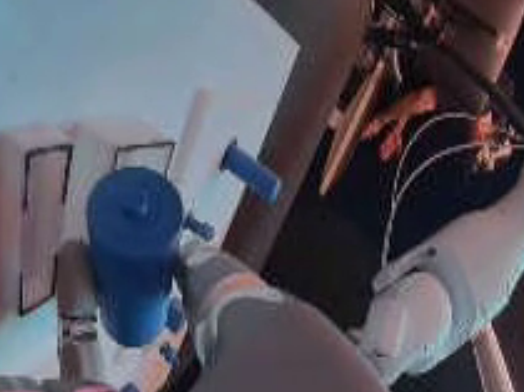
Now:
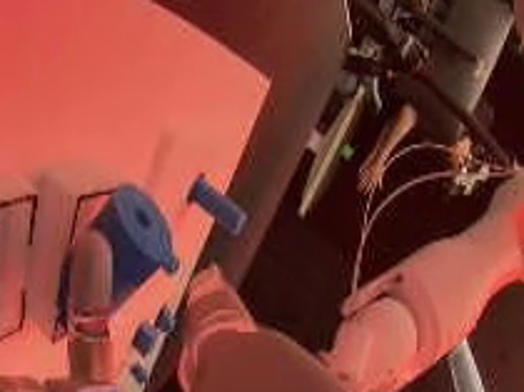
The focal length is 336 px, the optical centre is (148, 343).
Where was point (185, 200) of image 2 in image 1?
[220, 164]
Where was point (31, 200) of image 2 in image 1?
[65, 150]
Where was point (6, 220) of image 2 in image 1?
[38, 172]
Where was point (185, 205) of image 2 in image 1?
[219, 170]
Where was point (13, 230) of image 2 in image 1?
[46, 184]
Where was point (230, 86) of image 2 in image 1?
[263, 46]
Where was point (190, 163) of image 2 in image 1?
[225, 125]
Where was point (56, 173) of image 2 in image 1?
[89, 124]
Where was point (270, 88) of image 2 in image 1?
[299, 53]
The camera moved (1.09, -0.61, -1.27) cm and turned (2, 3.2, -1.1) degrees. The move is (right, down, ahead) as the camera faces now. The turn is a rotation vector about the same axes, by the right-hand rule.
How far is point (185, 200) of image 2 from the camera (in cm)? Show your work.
Match in image 1: (220, 164)
Lens distortion: too large to triangulate
Estimated depth ≈ 25.2 cm
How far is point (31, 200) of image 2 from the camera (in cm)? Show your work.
Match in image 1: (65, 150)
Lens distortion: too large to triangulate
Estimated depth ≈ 11.4 cm
